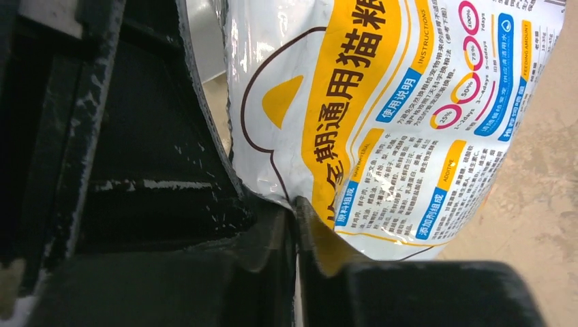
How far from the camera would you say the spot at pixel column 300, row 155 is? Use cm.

About 14.2 centimetres.

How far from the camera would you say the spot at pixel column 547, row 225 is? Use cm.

About 38.6 centimetres.

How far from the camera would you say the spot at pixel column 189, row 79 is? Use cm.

About 8.3 centimetres.

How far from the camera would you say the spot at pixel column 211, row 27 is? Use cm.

About 31.4 centimetres.

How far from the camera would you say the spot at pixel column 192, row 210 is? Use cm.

About 9.8 centimetres.

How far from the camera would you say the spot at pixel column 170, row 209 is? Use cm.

About 9.1 centimetres.

